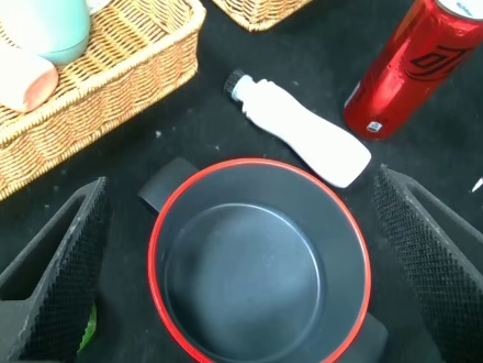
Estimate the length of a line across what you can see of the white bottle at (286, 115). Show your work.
Real size ≈ 14.8 cm
Opposite edges: (234, 73), (359, 174)
Size in the image = sqrt((359 - 234)^2 + (174 - 73)^2) = 161 px
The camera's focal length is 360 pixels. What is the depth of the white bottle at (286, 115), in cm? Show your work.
Depth = focal length * real size / size in the image = 360 * 14.8 / 161 = 33.1 cm
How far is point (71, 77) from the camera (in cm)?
34.1
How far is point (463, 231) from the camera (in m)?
0.089
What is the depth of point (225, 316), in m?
0.277
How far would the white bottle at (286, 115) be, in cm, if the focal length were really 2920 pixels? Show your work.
Depth = focal length * real size / size in the image = 2920 * 14.8 / 161 = 268.4 cm
